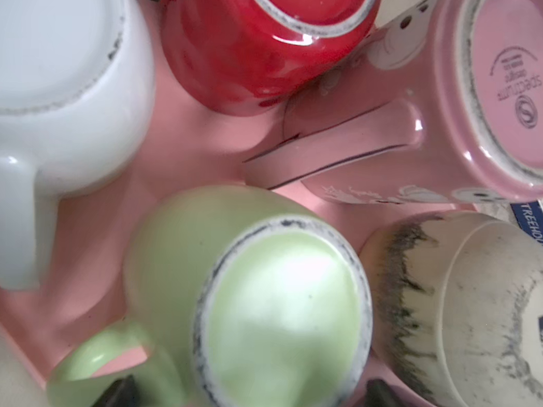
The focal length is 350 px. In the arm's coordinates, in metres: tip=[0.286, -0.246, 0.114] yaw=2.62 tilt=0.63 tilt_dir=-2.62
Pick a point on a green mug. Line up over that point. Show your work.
Green mug: at (248, 320)
Where the gripper would land: (247, 367)
Offset right in the image ≈ -0.001 m
Offset up in the image ≈ 0.012 m
Image right, in the arm's axes = (cos(yaw), sin(yaw)) = (cos(2.62), sin(2.62)) = (-0.867, 0.498)
Image up, in the arm's axes = (-sin(yaw), cos(yaw)) = (-0.498, -0.867)
Move = offset right × image right + offset up × image up = -0.001 × (-0.867, 0.498) + 0.012 × (-0.498, -0.867) = (-0.005, -0.011) m
New position = tip + move = (0.286, -0.246) + (-0.005, -0.011) = (0.281, -0.257) m
Length of the move = √((-0.005)² + (-0.011)²) = 0.012 m
Lined up before moving (within 0.02 m)? 0.012 < 0.02, so yes
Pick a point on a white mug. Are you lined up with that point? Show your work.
White mug: at (3, 23)
Where the gripper would land: (247, 367)
Offset right in the image ≈ -0.059 m
Offset up in the image ≈ 0.080 m
Image right, in the arm's axes = (cos(yaw), sin(yaw)) = (cos(2.62), sin(2.62)) = (-0.867, 0.498)
Image up, in the arm's axes = (-sin(yaw), cos(yaw)) = (-0.498, -0.867)
Move = offset right × image right + offset up × image up = -0.059 × (-0.867, 0.498) + 0.080 × (-0.498, -0.867) = (0.011, -0.099) m
New position = tip + move = (0.286, -0.246) + (0.011, -0.099) = (0.297, -0.345) m
Length of the move = √(0.011² + (-0.099)²) = 0.100 m
Lined up (within 0.02 m)? 0.100 ≥ 0.02, so no
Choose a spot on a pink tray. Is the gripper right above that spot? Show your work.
Pink tray: at (200, 141)
Where the gripper would land: (247, 367)
Offset right in the image ≈ 0.010 m (as if seen from straight overhead; perspective puts the point's pixel left of the landing spot)
Offset up in the image ≈ 0.071 m
Image right, in the arm's axes = (cos(yaw), sin(yaw)) = (cos(2.62), sin(2.62)) = (-0.867, 0.498)
Image up, in the arm's axes = (-sin(yaw), cos(yaw)) = (-0.498, -0.867)
Move = offset right × image right + offset up × image up = 0.010 × (-0.867, 0.498) + 0.071 × (-0.498, -0.867) = (-0.044, -0.057) m
New position = tip + move = (0.286, -0.246) + (-0.044, -0.057) = (0.242, -0.303) m
Length of the move = √((-0.044)² + (-0.057)²) = 0.072 m
Lined up (within 0.02 m)? 0.072 ≥ 0.02, so no
